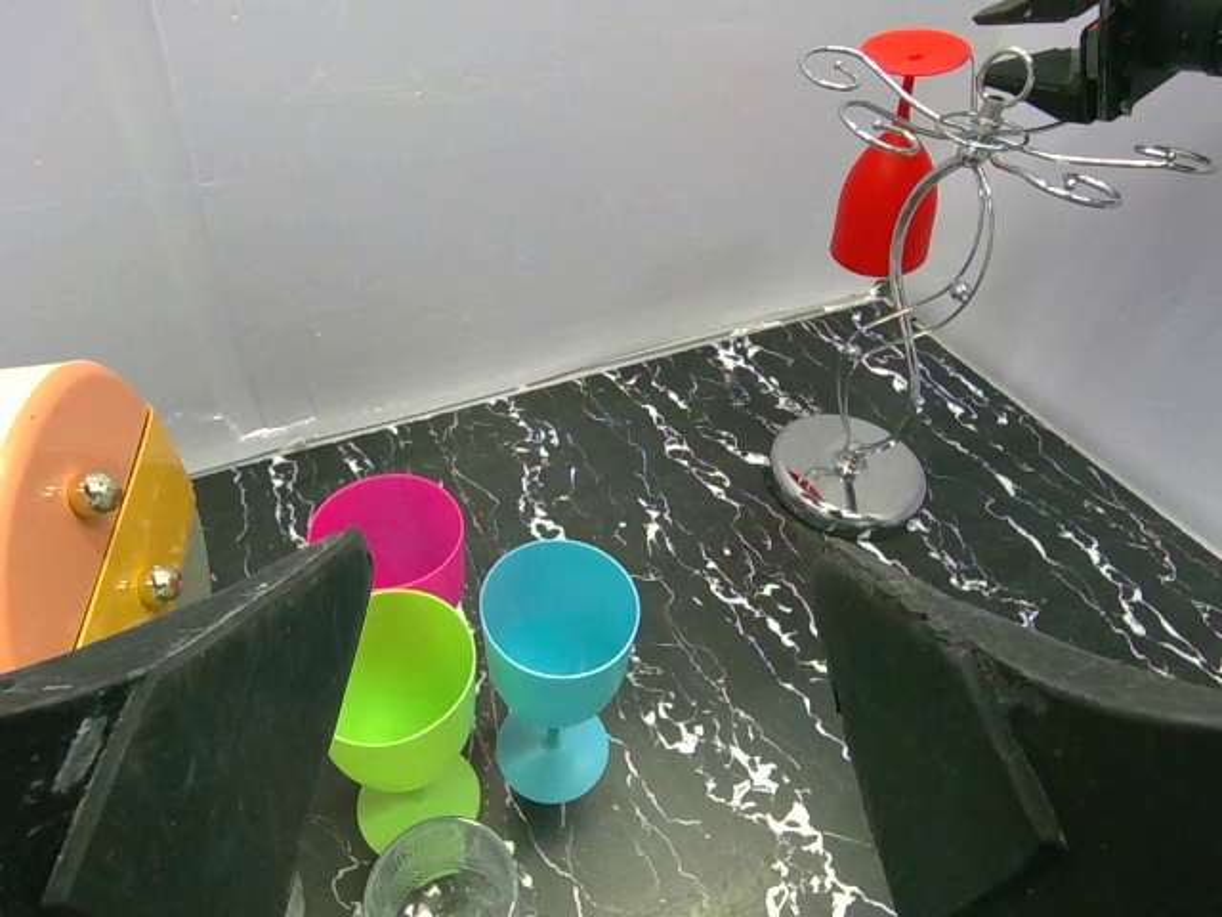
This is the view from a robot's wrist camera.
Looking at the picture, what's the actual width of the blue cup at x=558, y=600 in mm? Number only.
66

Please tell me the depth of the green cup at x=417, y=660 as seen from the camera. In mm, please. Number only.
388

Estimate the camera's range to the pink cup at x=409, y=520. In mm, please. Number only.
453

